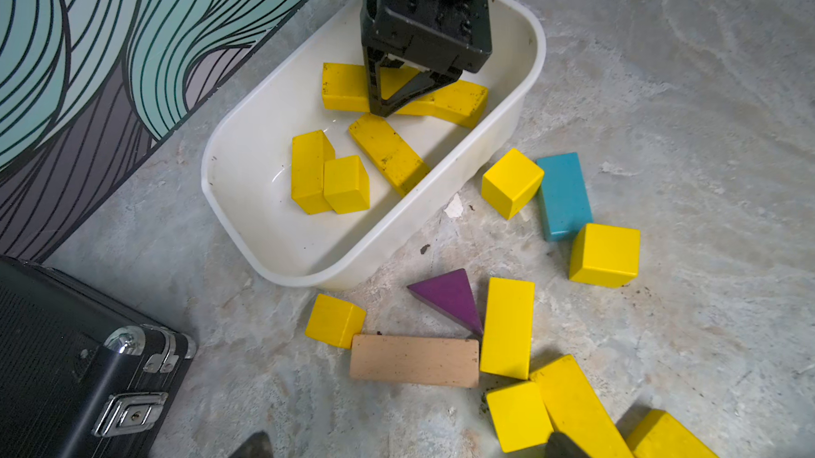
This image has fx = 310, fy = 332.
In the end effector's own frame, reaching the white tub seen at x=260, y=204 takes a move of 131 millimetres to the left, 14 millimetres up and 207 millimetres forward.
